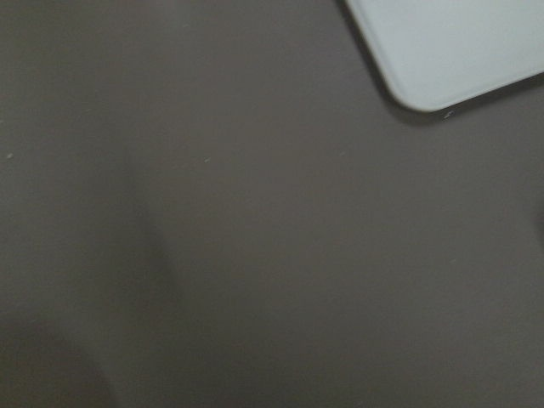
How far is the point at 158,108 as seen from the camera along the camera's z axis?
0.354 meters

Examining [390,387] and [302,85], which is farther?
[302,85]

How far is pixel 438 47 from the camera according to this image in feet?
1.182

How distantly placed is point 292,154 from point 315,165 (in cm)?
2.2

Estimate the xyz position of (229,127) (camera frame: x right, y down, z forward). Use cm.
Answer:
(-3.8, -7.0, 35.1)

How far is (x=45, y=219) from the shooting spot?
0.339m

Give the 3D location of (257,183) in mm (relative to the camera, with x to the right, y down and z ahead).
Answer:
(-13, -20, 343)

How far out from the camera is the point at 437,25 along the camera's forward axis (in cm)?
36.4

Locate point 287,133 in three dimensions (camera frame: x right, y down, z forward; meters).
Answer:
(0.013, -0.065, 0.350)

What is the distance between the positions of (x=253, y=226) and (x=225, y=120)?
9.8 centimetres

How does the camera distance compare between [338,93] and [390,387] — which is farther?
[338,93]

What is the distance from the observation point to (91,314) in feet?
1.074

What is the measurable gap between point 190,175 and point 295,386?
19.5 cm

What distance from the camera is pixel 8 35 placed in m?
0.365

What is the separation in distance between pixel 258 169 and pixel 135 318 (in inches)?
6.36

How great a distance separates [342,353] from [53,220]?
26.7 centimetres

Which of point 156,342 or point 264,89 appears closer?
point 156,342

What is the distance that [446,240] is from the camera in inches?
13.19

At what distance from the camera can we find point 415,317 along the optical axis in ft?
1.068

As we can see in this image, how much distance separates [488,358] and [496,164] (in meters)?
0.163

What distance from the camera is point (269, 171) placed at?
0.345 m
